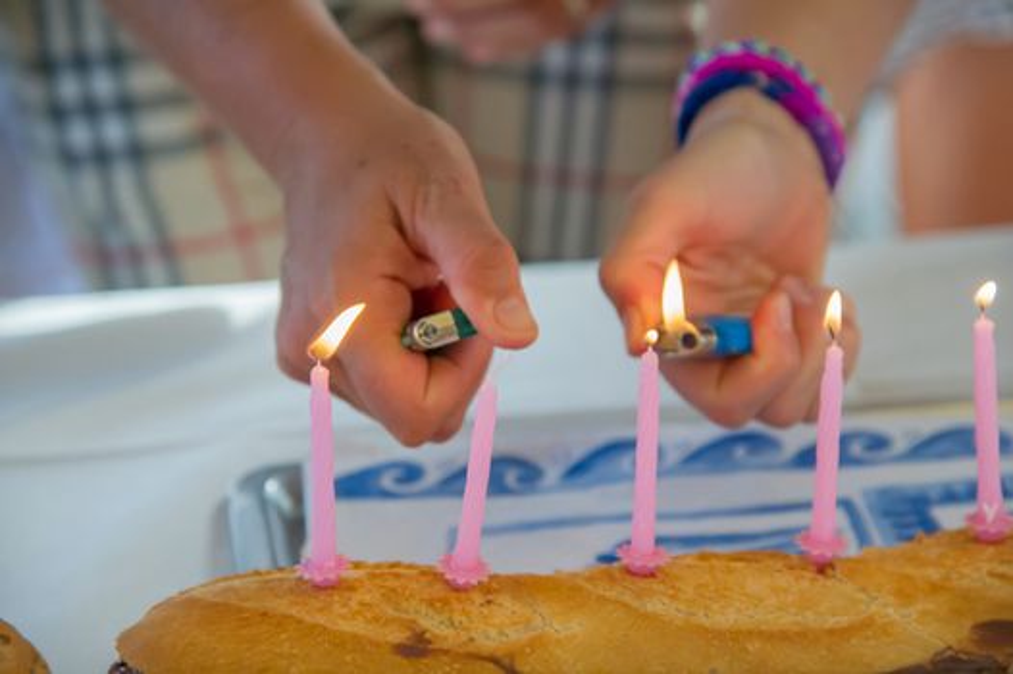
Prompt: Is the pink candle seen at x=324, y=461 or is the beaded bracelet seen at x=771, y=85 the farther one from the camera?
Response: The beaded bracelet sits farther back.

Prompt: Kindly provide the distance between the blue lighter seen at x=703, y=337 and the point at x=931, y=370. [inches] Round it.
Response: That's roughly 6 in.

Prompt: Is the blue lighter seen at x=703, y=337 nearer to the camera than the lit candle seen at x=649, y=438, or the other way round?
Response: Closer: the lit candle

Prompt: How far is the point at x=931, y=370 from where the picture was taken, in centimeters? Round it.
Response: 77 cm or so.

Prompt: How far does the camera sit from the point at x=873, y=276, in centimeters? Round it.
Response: 83 cm, roughly.

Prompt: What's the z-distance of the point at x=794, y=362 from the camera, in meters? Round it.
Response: About 0.68 m.

